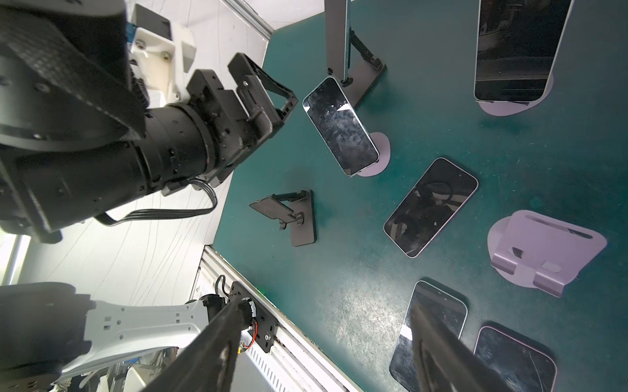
Which object, point [424, 30] or point [506, 50], has more distance to the camera?
Point [424, 30]
Find how much deeper point [186, 118] is than point [208, 368] in this image. I need it in mm.
Approximately 102 millimetres
Please tell me the depth of point [92, 278] as seen from the camera. I need it in mm.
Approximately 573 millimetres
What is the true 3D distance from point [506, 50] to point [186, 118]? I need it in mm.
Approximately 328 millimetres
